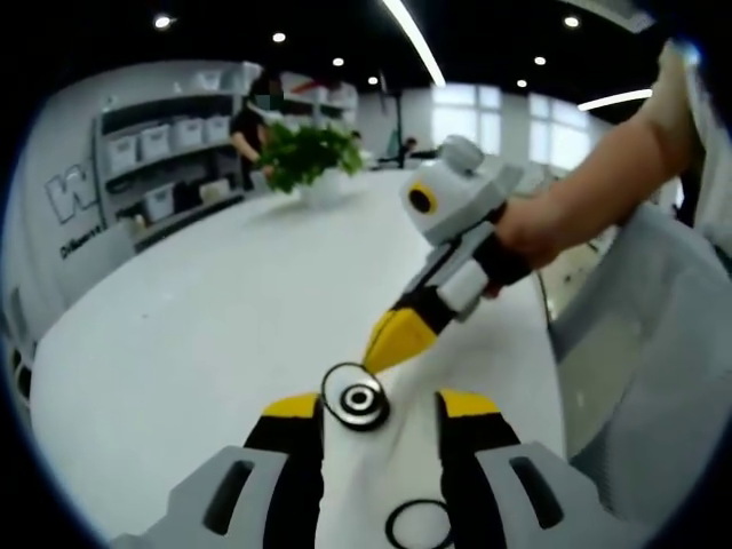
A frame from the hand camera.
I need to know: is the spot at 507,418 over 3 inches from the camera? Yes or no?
Yes
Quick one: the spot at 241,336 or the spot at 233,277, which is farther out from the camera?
spot at 233,277
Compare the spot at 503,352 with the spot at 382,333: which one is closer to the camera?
spot at 382,333
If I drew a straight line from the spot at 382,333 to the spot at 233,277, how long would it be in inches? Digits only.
13.6
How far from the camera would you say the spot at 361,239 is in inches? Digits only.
19.5
